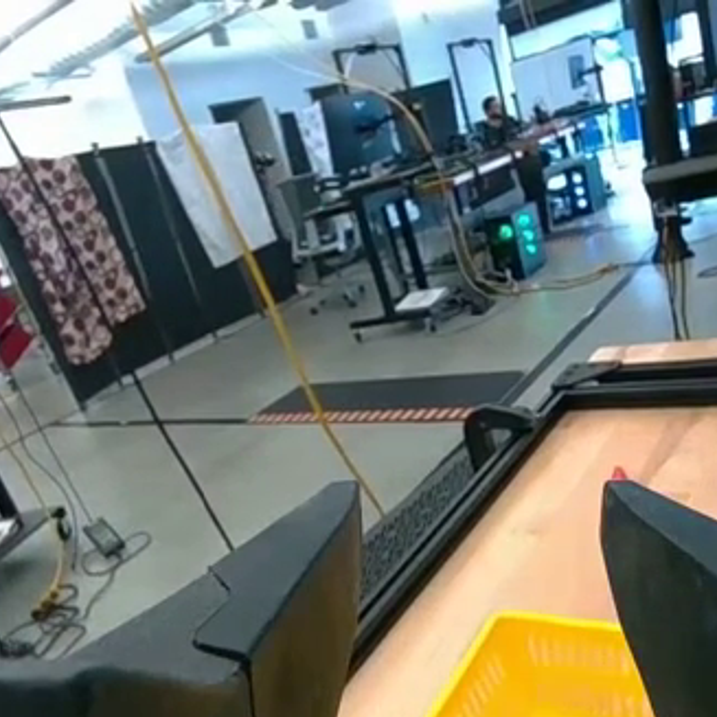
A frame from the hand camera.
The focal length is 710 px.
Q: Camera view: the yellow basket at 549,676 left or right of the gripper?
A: right
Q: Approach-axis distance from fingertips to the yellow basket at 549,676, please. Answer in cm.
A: 20.1
